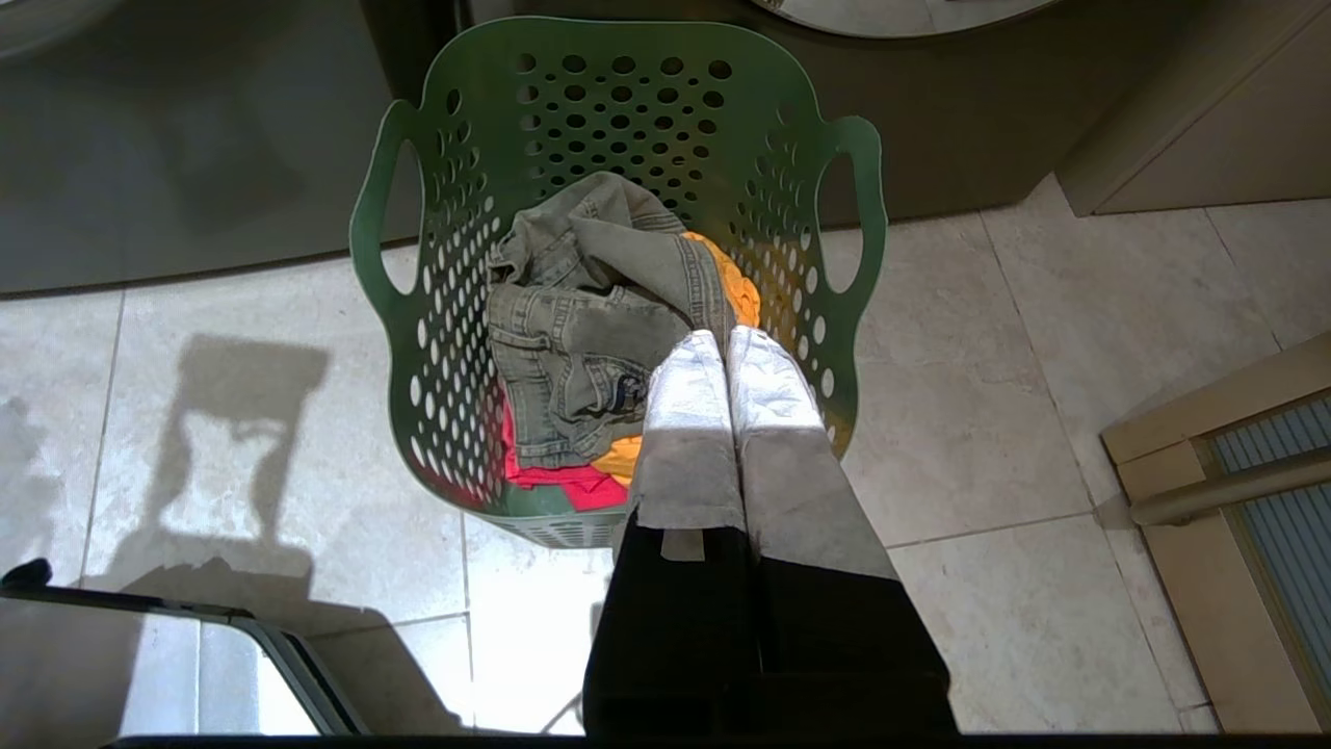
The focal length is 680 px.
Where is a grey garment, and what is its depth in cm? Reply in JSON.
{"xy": [607, 287], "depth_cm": 61.4}
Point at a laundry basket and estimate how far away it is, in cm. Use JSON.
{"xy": [672, 105], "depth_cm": 57.7}
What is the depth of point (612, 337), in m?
0.550
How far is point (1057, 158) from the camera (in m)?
0.780
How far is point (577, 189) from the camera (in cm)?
62.6
